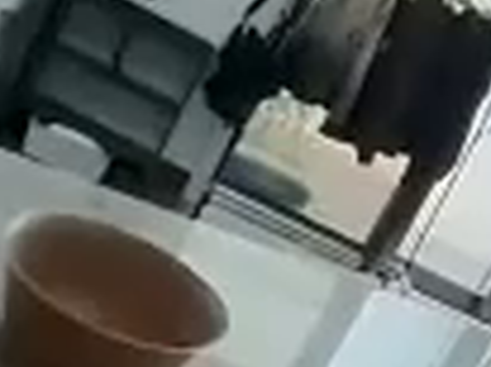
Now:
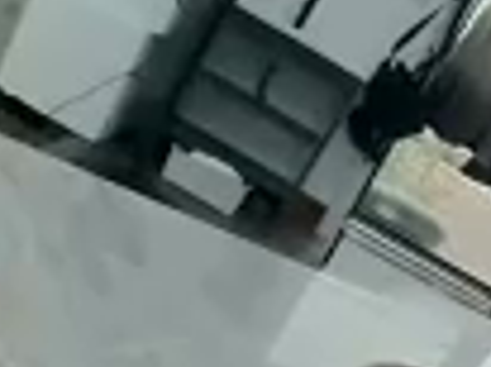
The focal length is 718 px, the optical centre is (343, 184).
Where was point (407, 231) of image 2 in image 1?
[272, 192]
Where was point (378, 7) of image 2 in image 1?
out of view
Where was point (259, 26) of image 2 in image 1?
out of view
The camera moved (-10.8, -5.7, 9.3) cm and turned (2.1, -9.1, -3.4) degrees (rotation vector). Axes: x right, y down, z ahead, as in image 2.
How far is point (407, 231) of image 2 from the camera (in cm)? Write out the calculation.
Match in image 1: (272, 192)
Lens distortion: small
Corrected for the turn = (272, 192) rotated by (-2.1, 9.1, 3.4) degrees = (385, 217)
Shift in x = 385 − 407 = -22 px
Pixels from centre = 385 − 343 = 42 px
Depth = (focal length × move right − pixels from centre × move ahead) / shift = (718 × (-10.8) − 42 × 9.3) / (-22) = (-7754.4 − 390.6) / (-22) = -8145 / (-22) = 370.2 cm
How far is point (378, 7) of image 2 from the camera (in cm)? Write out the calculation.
Match in image 1: out of view, so can't triangulate
Depth by eye ≈ 308.6 cm
